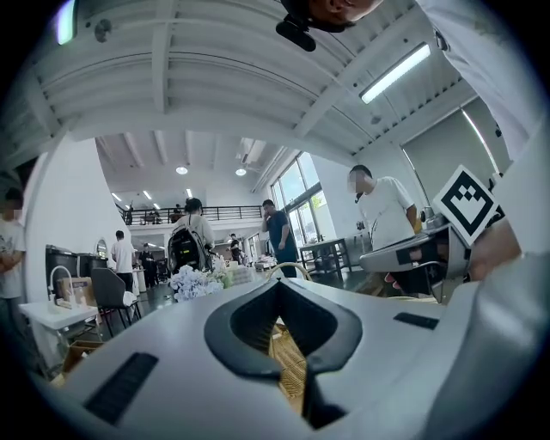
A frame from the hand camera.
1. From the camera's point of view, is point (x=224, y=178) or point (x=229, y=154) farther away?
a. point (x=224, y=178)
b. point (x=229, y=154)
a
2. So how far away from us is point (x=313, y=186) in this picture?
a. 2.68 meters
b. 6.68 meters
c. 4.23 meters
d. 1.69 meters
c
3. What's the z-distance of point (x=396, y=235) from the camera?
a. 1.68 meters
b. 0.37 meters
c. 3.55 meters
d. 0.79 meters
d
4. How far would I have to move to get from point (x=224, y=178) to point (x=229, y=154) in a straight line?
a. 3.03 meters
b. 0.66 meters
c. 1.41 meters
c
